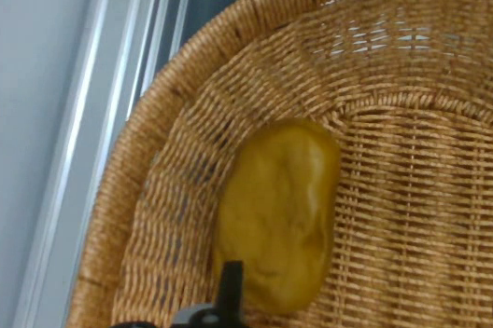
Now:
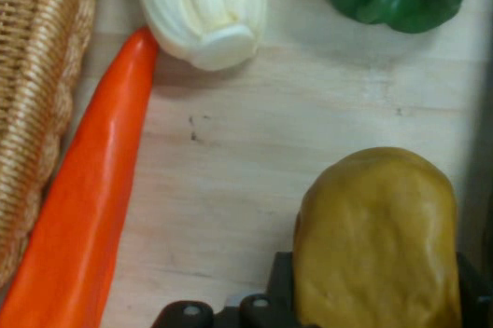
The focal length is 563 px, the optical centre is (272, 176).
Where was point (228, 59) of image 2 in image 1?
out of view
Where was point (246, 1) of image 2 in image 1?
out of view
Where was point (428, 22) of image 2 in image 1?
out of view
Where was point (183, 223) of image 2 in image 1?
out of view
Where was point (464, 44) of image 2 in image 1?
out of view
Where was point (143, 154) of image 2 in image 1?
out of view
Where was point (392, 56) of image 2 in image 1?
out of view
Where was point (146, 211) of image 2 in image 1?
out of view
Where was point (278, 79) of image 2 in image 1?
out of view
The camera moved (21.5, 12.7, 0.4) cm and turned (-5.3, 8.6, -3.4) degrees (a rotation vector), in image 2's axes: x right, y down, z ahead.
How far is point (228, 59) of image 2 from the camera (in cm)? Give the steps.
Match in image 1: out of view, so can't triangulate
Depth ~ 24.9 cm
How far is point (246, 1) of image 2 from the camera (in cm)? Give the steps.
Match in image 1: out of view, so can't triangulate
Depth ~ 23.9 cm
